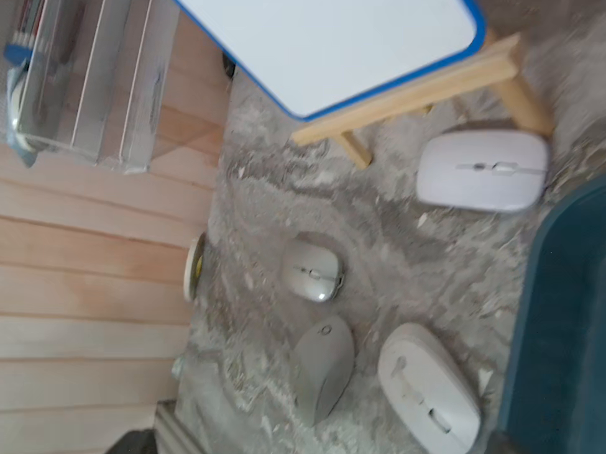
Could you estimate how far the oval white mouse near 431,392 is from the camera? 31.5 cm
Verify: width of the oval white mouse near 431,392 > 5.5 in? no
